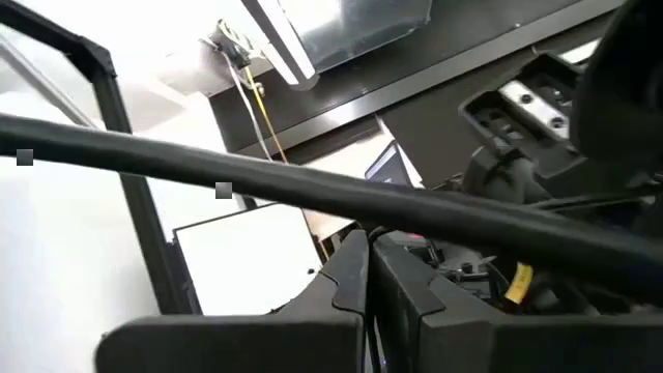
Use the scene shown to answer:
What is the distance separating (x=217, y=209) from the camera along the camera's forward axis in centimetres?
330.7

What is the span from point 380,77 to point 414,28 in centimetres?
53.6

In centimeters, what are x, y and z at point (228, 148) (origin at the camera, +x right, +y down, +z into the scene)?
(-117.5, -41.7, 359.0)

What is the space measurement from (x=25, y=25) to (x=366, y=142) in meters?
2.947

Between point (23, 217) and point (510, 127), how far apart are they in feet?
10.062

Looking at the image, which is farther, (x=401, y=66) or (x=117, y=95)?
(x=401, y=66)

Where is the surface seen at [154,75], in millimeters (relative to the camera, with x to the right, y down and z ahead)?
(-1658, -1018, 3009)

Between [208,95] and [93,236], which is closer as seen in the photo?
[93,236]

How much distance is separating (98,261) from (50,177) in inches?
28.46

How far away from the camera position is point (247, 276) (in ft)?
9.008

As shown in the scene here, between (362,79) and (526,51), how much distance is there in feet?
5.118

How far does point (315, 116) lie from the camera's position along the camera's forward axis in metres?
3.442

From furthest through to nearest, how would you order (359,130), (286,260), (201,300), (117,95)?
1. (359,130)
2. (286,260)
3. (201,300)
4. (117,95)

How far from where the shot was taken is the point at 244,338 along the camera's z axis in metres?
0.034

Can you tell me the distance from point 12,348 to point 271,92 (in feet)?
9.167

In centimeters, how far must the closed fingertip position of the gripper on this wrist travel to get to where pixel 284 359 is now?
7.6

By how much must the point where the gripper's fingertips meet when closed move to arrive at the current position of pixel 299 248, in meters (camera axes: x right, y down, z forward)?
(-0.366, 0.547, 3.023)

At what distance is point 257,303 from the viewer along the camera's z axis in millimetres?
2737

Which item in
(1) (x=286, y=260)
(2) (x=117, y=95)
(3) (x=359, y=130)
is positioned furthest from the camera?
(3) (x=359, y=130)

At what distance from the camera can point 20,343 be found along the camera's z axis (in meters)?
2.014

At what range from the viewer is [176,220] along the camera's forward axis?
2950mm

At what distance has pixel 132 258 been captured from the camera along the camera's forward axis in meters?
2.716

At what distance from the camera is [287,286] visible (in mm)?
2948

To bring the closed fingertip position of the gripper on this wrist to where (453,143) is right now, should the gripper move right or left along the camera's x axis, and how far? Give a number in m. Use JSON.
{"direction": "right", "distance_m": 1.082}

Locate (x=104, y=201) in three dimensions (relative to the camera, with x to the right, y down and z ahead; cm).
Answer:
(-191.8, 11.5, 272.2)

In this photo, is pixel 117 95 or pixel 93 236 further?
pixel 93 236

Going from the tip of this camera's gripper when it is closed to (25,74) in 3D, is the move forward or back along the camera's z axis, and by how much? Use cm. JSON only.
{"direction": "forward", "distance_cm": 37.9}
